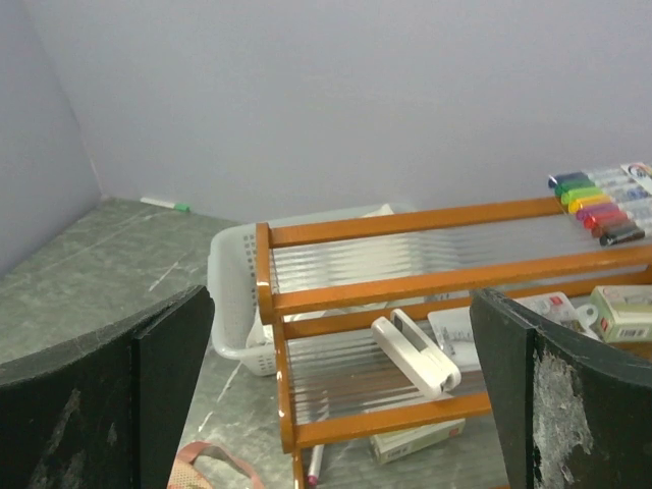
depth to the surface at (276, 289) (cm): 37.5
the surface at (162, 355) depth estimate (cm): 11.5
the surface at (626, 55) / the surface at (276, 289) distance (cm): 50.5
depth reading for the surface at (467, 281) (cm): 35.4
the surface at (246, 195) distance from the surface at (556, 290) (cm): 59.5
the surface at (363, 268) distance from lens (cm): 38.7
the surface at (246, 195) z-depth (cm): 89.1
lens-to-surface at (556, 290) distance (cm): 52.1
